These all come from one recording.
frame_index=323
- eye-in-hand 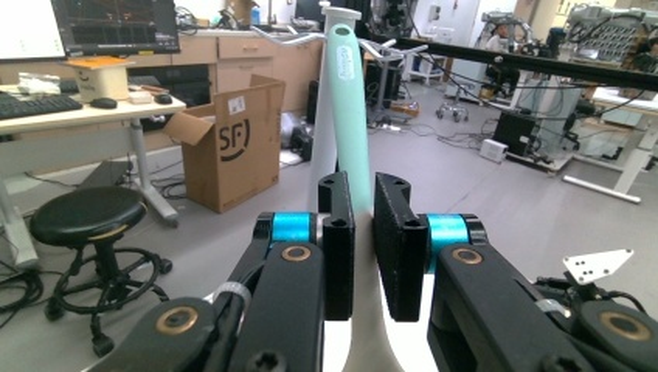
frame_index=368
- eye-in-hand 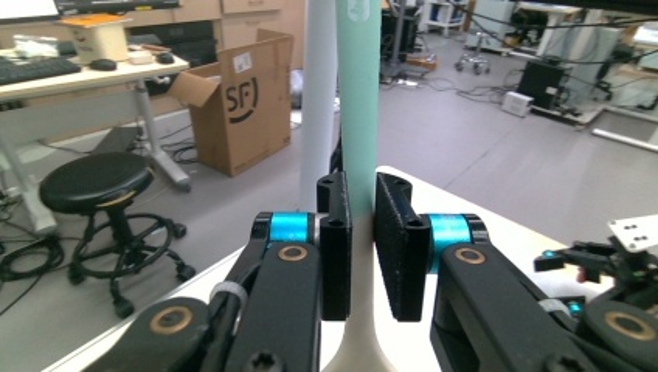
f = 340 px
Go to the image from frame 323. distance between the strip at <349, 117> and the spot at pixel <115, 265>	1.37 m
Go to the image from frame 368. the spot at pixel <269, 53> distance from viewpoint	1.78 m
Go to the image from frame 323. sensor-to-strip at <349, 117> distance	0.13 m
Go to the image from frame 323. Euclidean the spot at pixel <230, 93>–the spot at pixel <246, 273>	1.76 m
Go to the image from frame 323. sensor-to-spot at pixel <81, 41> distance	1.41 m
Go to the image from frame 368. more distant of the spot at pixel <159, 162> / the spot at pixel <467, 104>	The spot at pixel <467, 104>
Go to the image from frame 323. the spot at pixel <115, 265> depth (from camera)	1.21 m
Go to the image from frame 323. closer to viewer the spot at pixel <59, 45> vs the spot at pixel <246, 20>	The spot at pixel <59, 45>
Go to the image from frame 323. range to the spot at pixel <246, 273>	0.07 m
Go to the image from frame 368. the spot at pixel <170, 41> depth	2.28 m
